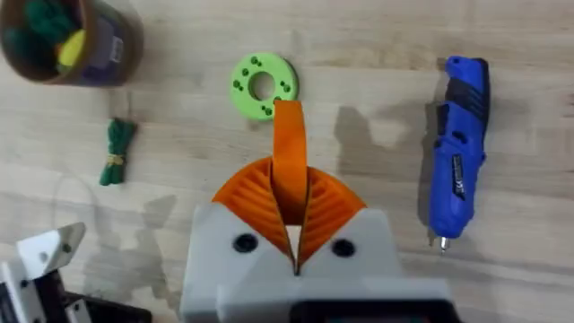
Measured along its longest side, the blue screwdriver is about 20 cm.
